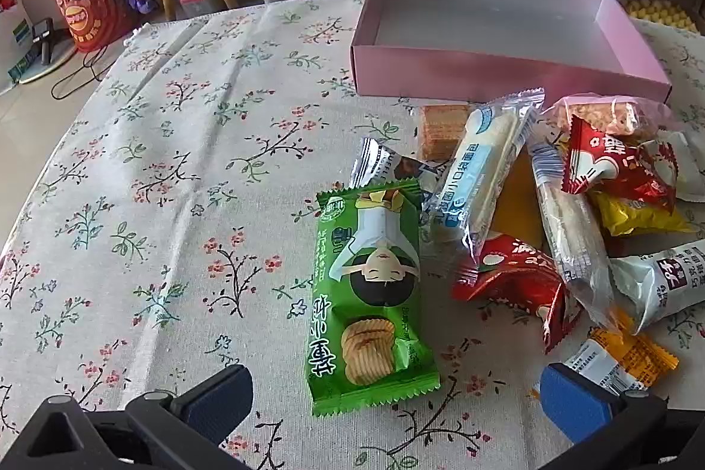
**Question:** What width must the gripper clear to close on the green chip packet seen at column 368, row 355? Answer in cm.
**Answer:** My estimate is 4.8 cm.

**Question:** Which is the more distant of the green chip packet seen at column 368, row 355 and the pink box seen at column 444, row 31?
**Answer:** The pink box is more distant.

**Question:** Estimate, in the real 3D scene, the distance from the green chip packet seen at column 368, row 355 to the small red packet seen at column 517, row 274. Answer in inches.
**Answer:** My estimate is 3.2 in.

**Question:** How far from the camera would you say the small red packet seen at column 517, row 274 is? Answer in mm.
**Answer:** It's about 208 mm away.

